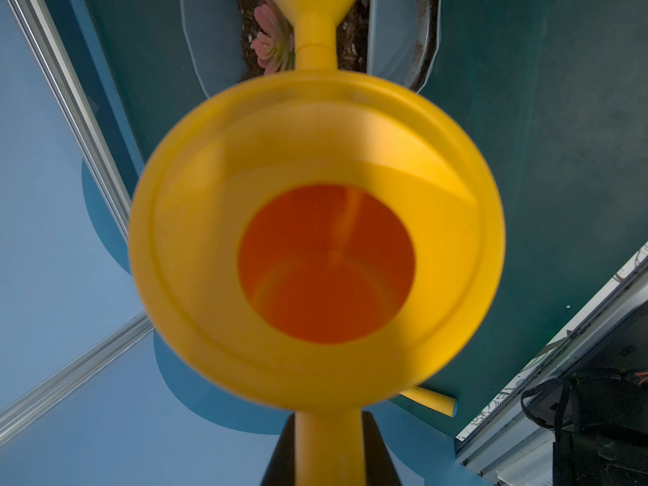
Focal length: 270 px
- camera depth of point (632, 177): 19.7 centimeters
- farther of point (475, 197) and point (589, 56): Point (589, 56)
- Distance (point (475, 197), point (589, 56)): 21.5 centimeters
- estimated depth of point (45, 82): 41.8 centimeters
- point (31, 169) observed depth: 44.1 centimeters
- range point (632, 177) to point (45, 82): 67.7 centimeters
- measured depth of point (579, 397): 26.6 centimeters
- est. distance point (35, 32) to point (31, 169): 17.4 centimeters
